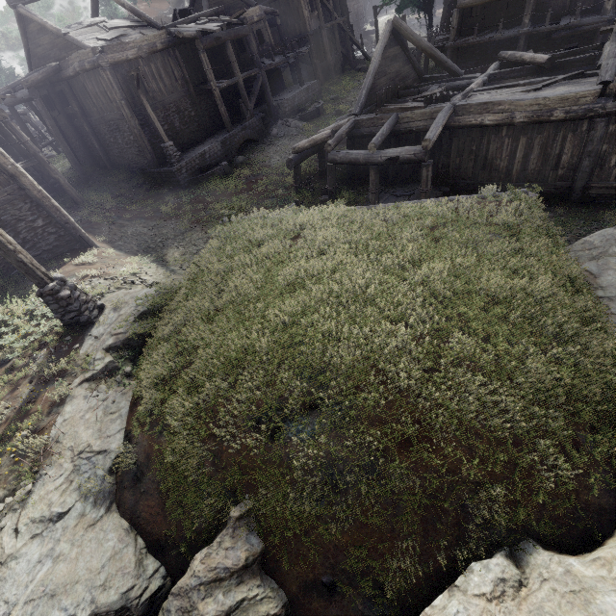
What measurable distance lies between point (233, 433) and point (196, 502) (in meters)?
1.11

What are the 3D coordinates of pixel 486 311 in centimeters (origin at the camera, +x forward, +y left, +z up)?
(492, -285, -5)

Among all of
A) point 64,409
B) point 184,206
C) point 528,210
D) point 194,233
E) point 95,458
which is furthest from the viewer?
point 184,206

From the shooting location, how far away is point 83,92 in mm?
18469

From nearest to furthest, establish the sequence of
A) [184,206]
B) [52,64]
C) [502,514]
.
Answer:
1. [502,514]
2. [184,206]
3. [52,64]

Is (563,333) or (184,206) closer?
(563,333)

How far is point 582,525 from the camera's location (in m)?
3.55

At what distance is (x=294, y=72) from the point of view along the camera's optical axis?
27.8 meters

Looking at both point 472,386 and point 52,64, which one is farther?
point 52,64

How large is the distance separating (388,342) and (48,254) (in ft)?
45.3

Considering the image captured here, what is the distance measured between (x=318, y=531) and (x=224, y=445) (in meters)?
1.73

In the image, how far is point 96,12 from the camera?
20.0m

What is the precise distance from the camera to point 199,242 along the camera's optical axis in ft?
48.9

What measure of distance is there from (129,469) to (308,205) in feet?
44.1

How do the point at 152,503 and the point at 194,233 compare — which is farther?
the point at 194,233

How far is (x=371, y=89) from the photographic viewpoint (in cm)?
1572

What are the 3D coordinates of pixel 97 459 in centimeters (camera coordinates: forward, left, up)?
(529, 361, -261)

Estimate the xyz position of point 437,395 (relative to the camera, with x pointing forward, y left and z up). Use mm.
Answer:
(4105, -1726, -1161)

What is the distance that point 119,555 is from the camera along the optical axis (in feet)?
14.3

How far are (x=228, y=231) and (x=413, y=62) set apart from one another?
17916 millimetres

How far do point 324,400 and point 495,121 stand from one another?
42.5ft

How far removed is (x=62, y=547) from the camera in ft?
14.4

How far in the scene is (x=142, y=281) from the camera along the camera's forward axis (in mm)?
10852
